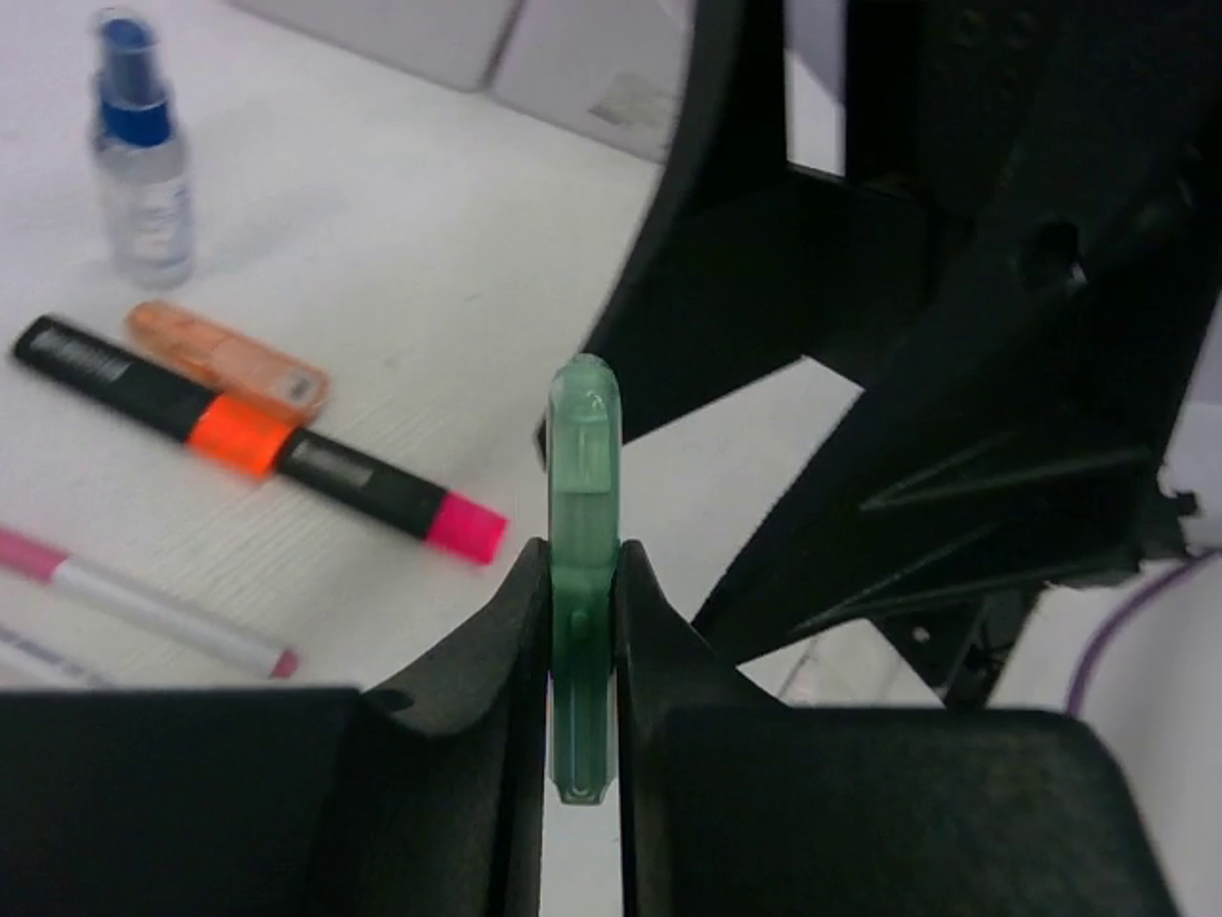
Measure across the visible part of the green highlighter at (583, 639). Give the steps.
True size: about 7.9 cm
Edge pixels: (583, 354), (583, 805)
Size in the image = 805 - 354 = 451 px
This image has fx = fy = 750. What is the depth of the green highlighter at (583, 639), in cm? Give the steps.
Depth = focal length * true size / size in the image = 750 * 7.9 / 451 = 13.1 cm
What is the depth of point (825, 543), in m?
0.116
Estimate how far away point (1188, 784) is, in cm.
53.8
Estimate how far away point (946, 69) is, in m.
0.131
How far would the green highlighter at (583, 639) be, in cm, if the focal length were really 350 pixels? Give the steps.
Depth = focal length * true size / size in the image = 350 * 7.9 / 451 = 6.1 cm
